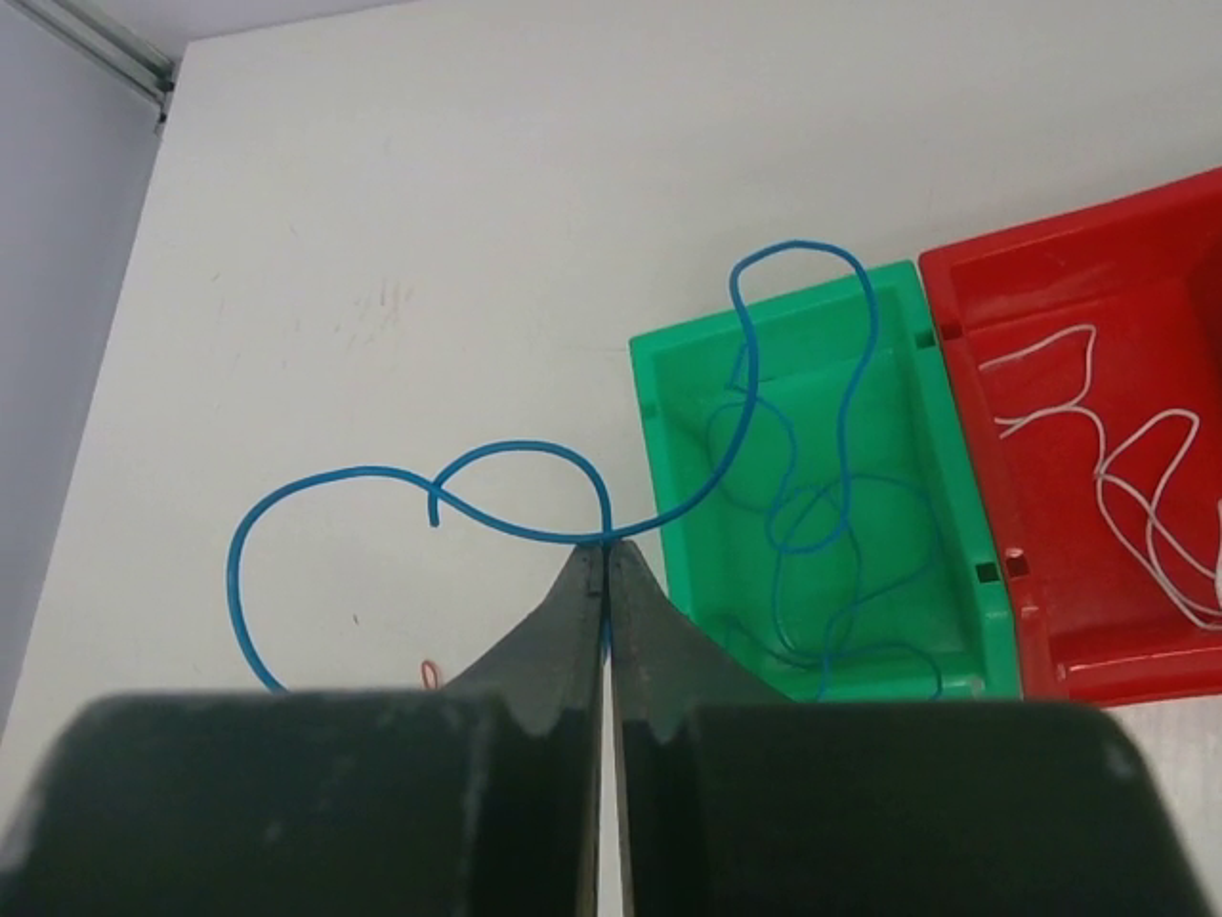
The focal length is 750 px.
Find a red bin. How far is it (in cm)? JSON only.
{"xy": [1070, 593], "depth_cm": 31.1}
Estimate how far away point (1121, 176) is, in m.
0.339
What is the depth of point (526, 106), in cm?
46.9
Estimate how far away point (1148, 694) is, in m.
0.268
